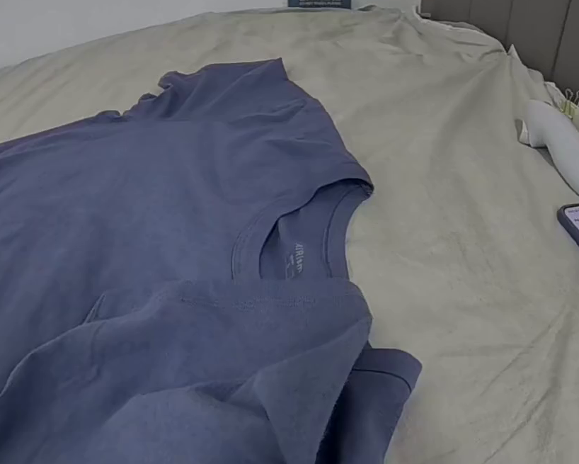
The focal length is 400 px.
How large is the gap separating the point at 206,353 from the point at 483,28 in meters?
0.751

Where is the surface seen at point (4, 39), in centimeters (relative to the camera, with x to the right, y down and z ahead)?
(-86.5, -62.5, 96.3)

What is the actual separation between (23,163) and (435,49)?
2.055 ft

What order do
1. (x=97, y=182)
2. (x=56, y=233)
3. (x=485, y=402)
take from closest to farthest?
(x=485, y=402) < (x=56, y=233) < (x=97, y=182)

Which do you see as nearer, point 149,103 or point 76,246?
point 76,246

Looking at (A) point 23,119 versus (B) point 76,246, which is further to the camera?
(A) point 23,119

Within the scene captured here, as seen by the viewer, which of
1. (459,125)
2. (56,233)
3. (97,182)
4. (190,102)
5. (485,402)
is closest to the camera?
(485,402)

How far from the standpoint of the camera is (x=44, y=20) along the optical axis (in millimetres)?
961

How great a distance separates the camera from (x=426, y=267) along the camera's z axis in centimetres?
26.0

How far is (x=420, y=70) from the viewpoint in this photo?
529 millimetres

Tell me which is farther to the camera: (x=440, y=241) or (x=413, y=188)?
(x=413, y=188)

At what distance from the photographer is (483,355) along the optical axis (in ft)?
0.683

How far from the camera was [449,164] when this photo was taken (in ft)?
1.146

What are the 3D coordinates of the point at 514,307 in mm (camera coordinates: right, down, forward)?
(146, 45, 232)

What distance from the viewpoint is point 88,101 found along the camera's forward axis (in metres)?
0.531

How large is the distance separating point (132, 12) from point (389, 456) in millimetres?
1219

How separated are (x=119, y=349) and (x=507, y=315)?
0.236m

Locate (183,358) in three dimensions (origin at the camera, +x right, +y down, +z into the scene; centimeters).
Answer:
(-5.8, 6.7, 20.7)

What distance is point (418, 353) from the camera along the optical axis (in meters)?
0.212

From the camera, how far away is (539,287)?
243 mm

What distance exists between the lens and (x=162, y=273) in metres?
0.267

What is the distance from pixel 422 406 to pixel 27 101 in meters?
0.727

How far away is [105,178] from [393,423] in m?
0.326
